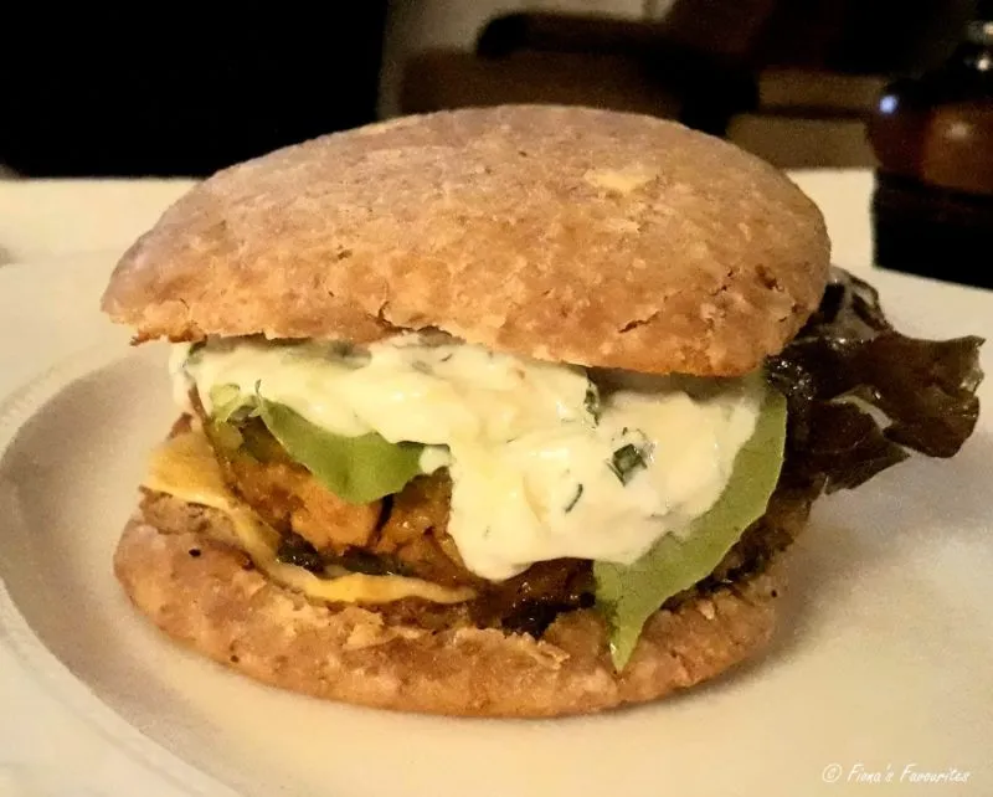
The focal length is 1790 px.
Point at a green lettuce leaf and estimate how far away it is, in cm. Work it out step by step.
Location: (698, 541)
Endpoints: (611, 656), (785, 400)
Span in the image = √((785 − 611)² + (656 − 400)²) = 310 px
Real span ≈ 4.8 cm
Distance from the camera = focal length × real span ÷ span in the image = 1790 × 4.8 ÷ 310 = 27.7 cm
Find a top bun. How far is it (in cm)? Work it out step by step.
Location: (495, 245)
Endpoints: (133, 245), (828, 245)
Span in the image = 828 − 133 = 695 px
Real span ≈ 10.4 cm
Distance from the camera = focal length × real span ÷ span in the image = 1790 × 10.4 ÷ 695 = 26.8 cm
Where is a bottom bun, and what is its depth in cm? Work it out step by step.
Location: (407, 654)
Endpoints: (129, 595), (755, 654)
Span in the image = √((755 − 129)² + (654 − 595)²) = 629 px
Real span ≈ 9.6 cm
Distance from the camera = focal length × real span ÷ span in the image = 1790 × 9.6 ÷ 629 = 27.3 cm
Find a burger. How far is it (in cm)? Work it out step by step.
Location: (505, 410)
Endpoints: (152, 453), (977, 354)
Span in the image = √((977 − 152)² + (453 − 354)²) = 831 px
Real span ≈ 12.6 cm
Distance from the camera = focal length × real span ÷ span in the image = 1790 × 12.6 ÷ 831 = 27.1 cm
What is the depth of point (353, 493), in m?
0.267
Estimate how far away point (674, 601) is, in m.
0.282
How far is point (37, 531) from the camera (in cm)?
31.4
